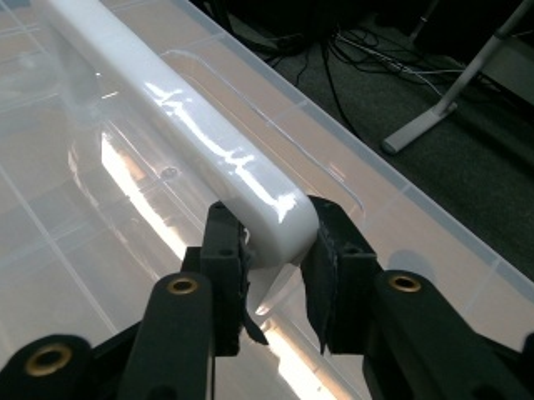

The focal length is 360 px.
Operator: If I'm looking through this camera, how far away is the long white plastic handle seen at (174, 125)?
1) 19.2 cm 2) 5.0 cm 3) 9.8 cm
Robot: 3
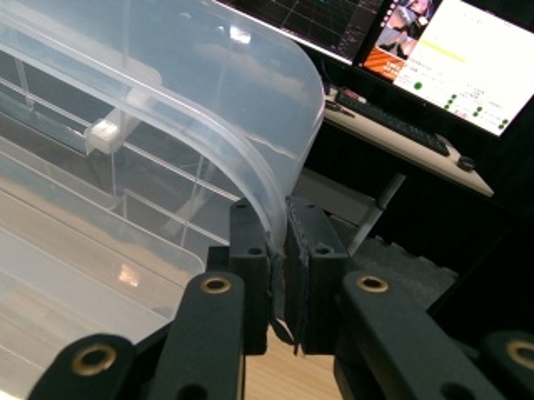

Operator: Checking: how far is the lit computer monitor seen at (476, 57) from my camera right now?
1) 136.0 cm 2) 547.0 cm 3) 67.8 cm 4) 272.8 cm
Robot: 1
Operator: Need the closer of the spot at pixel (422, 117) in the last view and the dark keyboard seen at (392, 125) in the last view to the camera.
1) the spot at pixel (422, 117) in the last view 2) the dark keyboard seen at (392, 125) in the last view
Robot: 2
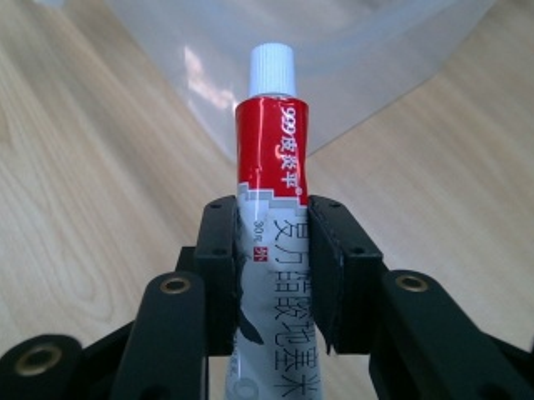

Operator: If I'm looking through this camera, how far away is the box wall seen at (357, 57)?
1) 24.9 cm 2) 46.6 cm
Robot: 1
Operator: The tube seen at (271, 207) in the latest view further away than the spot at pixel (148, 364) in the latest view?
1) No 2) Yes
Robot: 2
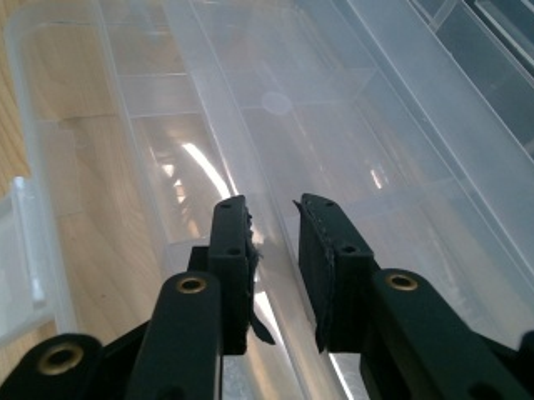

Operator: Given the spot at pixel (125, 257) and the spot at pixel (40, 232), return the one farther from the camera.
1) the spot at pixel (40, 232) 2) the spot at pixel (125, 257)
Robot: 2
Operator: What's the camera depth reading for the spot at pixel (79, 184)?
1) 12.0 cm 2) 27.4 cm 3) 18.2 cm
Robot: 2
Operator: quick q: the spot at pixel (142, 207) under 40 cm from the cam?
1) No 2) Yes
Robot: 2
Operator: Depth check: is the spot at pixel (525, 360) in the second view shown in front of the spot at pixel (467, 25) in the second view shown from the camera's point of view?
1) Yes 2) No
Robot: 1
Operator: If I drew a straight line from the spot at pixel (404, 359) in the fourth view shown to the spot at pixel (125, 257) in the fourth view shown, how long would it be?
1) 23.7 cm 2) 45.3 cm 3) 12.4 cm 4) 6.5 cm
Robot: 1
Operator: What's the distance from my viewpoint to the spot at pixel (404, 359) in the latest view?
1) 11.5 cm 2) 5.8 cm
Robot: 2
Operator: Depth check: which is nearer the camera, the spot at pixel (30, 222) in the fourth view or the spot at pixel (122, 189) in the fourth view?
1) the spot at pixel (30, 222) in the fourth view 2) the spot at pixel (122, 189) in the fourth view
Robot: 1
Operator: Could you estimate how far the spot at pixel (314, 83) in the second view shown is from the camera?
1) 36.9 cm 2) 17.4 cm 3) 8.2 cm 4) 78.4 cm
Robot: 2
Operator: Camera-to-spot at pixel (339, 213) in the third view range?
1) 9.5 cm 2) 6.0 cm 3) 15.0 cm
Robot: 1
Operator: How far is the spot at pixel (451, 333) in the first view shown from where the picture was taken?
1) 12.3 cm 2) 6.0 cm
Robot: 2
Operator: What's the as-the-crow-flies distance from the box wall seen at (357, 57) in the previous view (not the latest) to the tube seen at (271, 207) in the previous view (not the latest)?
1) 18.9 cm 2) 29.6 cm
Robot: 1
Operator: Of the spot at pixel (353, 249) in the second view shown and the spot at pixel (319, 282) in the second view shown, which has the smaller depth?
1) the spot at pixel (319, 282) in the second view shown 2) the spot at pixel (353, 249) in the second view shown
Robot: 1
